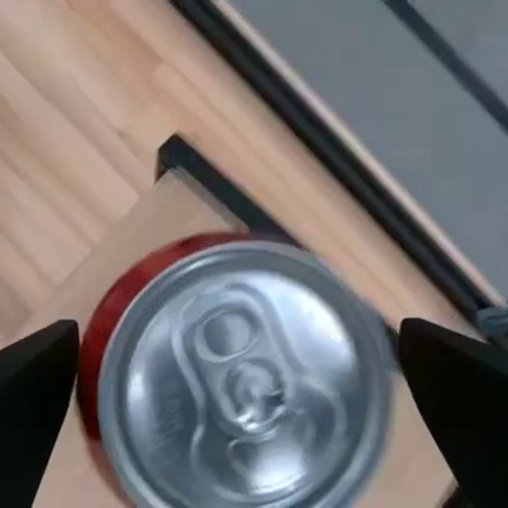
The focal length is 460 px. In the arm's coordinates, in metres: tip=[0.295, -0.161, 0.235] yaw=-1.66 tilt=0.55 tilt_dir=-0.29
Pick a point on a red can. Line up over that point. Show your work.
Red can: pixel (239, 374)
Where the gripper would land: (245, 336)
Error right in the picture ≈ -0.003 m
Error up in the picture ≈ -0.008 m
Picture right, in the arm's axes = (cos(yaw), sin(yaw)) = (cos(-1.66), sin(-1.66)) = (-0.089, -0.996)
Picture up, in the arm's axes = (-sin(yaw), cos(yaw)) = (0.996, -0.089)
Move = error right × picture right + error up × picture up = -0.003 × (-0.089, -0.996) + (-0.008) × (0.996, -0.089) = (-0.008, 0.004) m
Target = tip + move = (0.295, -0.161) + (-0.008, 0.004) = (0.287, -0.157) m
Distance to move = √((-0.008)² + 0.004²) = 0.009 m
Lined up before moving (within 0.02 m)? 0.009 < 0.02, so yes
